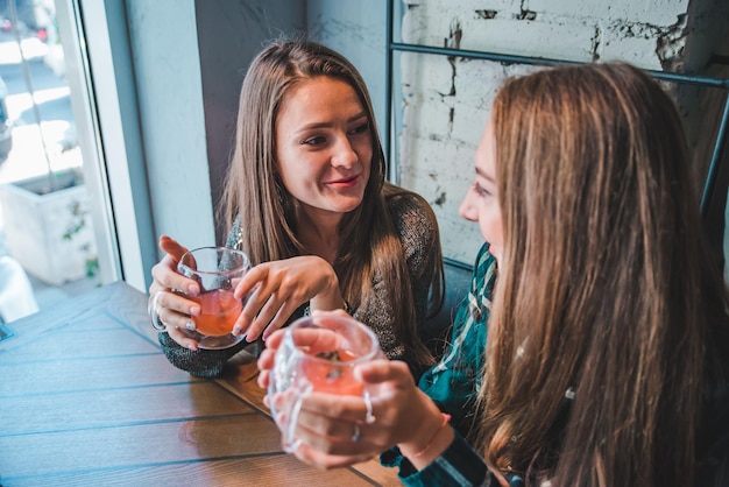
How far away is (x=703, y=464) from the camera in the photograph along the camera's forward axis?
0.79 m

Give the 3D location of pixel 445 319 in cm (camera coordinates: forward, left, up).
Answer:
(144, -20, -18)

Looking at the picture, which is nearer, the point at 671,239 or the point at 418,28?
the point at 671,239

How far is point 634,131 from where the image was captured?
67cm

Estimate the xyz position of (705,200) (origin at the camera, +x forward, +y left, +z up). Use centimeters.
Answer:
(115, -66, 8)

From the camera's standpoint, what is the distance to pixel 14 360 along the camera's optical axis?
113 cm

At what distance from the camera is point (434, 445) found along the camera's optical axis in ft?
2.37

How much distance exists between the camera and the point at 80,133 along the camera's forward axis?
1.94 metres

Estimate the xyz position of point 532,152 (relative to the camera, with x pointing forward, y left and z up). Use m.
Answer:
(0.70, -0.20, 0.11)

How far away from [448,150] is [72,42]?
1.19 meters

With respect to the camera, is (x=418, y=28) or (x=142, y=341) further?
(x=418, y=28)

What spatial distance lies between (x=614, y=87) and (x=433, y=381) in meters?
0.61

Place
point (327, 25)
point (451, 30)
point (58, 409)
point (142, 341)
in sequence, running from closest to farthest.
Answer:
point (58, 409) < point (142, 341) < point (451, 30) < point (327, 25)

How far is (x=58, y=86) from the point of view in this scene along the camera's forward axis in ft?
6.14

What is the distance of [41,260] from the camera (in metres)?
2.00

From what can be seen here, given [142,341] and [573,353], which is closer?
[573,353]

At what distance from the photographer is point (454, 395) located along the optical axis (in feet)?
3.39

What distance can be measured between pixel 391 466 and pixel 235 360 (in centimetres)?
39

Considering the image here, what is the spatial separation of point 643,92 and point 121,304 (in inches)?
43.2

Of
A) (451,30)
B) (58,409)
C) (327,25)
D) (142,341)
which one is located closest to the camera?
(58,409)

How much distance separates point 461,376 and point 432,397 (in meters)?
0.06

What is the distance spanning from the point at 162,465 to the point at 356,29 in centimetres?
132

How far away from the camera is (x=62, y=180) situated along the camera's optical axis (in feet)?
6.51
